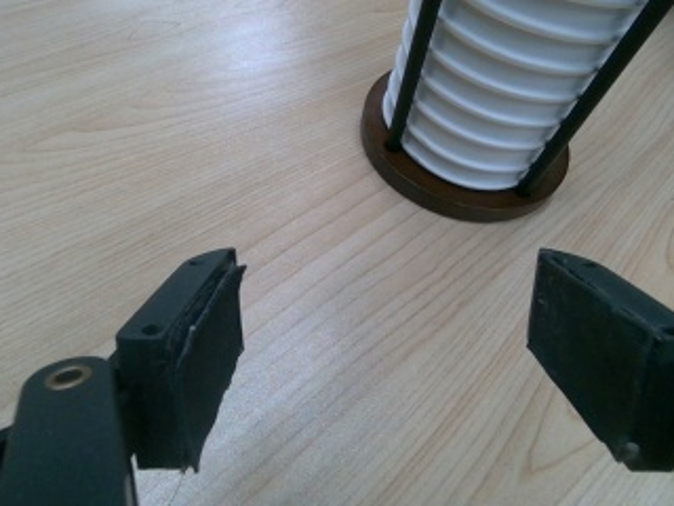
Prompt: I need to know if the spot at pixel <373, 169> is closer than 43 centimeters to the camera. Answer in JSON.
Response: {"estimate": true}

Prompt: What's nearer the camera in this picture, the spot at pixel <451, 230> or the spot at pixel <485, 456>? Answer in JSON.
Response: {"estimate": "spot at pixel <485, 456>"}

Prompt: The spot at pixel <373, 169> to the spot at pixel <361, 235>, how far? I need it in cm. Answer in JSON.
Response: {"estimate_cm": 4.0}

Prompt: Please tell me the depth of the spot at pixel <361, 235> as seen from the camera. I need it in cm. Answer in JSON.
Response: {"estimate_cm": 20.2}

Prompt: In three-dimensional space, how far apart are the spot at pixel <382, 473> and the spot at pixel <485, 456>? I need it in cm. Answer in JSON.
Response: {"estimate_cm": 3.7}

